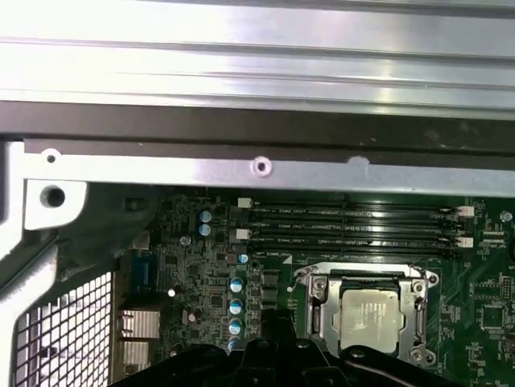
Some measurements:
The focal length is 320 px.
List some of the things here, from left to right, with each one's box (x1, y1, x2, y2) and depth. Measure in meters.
- metal mesh grille: [13, 273, 112, 387], 0.141 m
- green motherboard: [146, 188, 515, 387], 0.226 m
- blue capacitor: [199, 223, 211, 237], 0.218 m
- blue capacitor: [199, 210, 212, 223], 0.218 m
- blue capacitor: [229, 277, 244, 293], 0.217 m
- blue capacitor: [229, 299, 243, 315], 0.216 m
- blue capacitor: [229, 318, 242, 335], 0.217 m
- black ram slot: [240, 220, 457, 238], 0.224 m
- black ram slot: [249, 245, 461, 262], 0.225 m
- black ram slot: [249, 208, 455, 223], 0.220 m
- black ram slot: [250, 235, 455, 249], 0.225 m
- black ram slot: [251, 230, 456, 245], 0.225 m
- metal cpu socket bracket: [295, 262, 439, 367], 0.218 m

